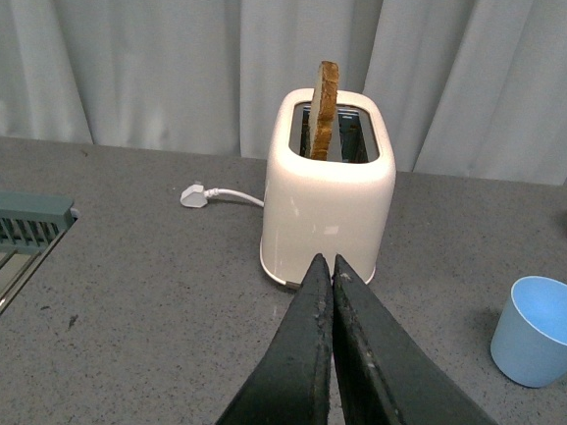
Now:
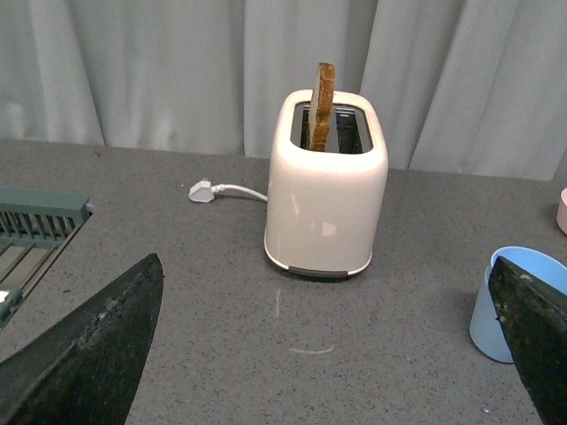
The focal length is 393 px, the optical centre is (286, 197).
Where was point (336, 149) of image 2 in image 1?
[339, 156]
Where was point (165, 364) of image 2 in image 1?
[149, 393]
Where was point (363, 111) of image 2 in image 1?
[368, 113]
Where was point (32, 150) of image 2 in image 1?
[16, 148]
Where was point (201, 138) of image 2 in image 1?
[195, 137]
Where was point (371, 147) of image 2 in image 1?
[377, 155]
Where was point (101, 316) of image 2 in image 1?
on the gripper
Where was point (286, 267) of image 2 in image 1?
[283, 282]
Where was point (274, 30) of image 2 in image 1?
[272, 24]
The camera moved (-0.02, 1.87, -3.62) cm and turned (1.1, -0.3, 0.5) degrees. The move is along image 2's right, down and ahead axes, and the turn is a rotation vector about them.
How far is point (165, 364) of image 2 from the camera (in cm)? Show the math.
In image 1: (149, 393)
Lens distortion: small
Corrected for the turn = (149, 393) rotated by (-1.1, 0.3, -0.5) degrees = (152, 403)
Parallax in y = 403 - 364 = 39 px
Pixels from centre = 403 - 197 = 206 px
Depth = (focal length * move down - pixels from centre * move ahead) / parallax = (393 * 1.87 - 206 * (-3.62)) / 39 = (734.91 - (-745.72)) / 39 = 1480.63 / 39 = 38.0 cm
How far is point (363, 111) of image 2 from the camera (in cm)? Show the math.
In image 1: (368, 113)
Lens distortion: small
Corrected for the turn = (368, 113) rotated by (-1.1, 0.3, -0.5) degrees = (369, 120)
Parallax in y = 120 - 111 = 9 px, too small to triangulate
Depth by eye ≈ 50.8 cm
